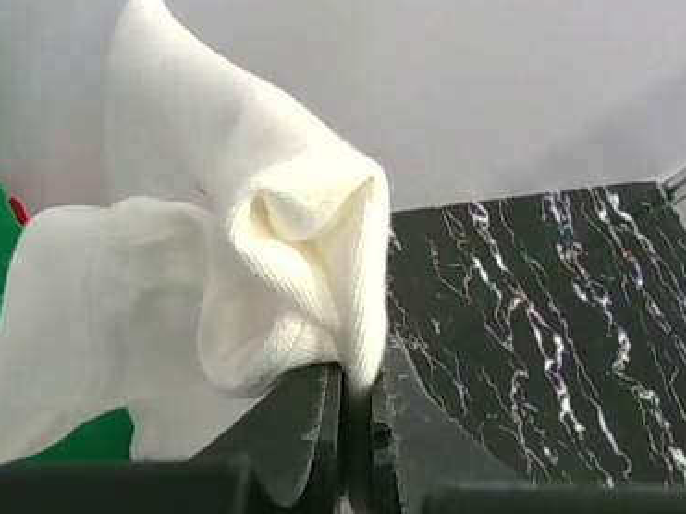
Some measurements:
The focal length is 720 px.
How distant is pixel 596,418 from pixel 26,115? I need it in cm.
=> 61.5 cm.
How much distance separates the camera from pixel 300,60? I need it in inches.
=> 18.1 in.
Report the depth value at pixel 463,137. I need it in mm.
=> 658 mm.
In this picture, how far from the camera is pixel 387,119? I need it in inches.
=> 22.5 in.
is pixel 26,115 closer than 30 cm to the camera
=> No.
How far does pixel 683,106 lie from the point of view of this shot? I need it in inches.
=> 31.7 in.
